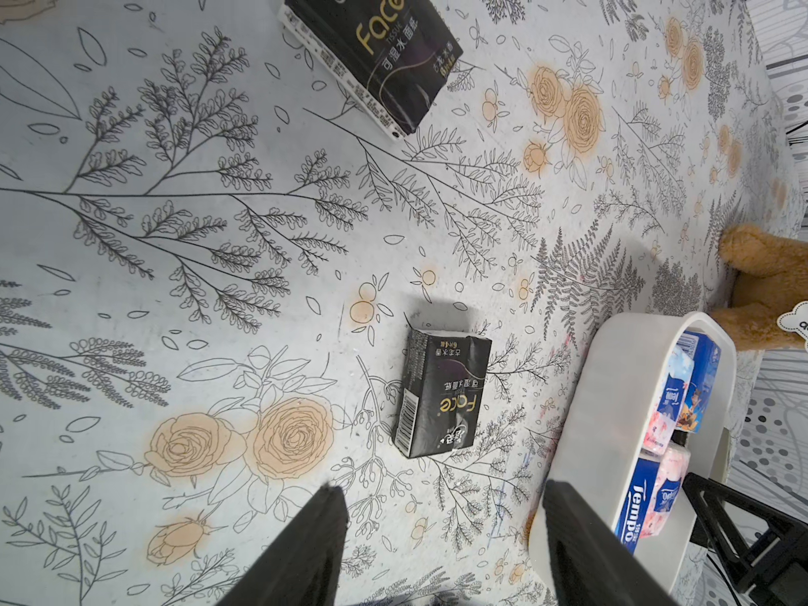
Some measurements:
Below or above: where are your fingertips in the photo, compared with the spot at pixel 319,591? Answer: The fingertips appear above the spot at pixel 319,591 in the photo.
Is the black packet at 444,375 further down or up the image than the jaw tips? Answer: In the image, the black packet at 444,375 appears further up.
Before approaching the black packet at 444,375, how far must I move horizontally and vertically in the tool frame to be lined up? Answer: Shift 0.4 centimeters right and 2.5 centimeters down.
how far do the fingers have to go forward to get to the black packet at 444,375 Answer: 8.3 centimeters from the fingertips.
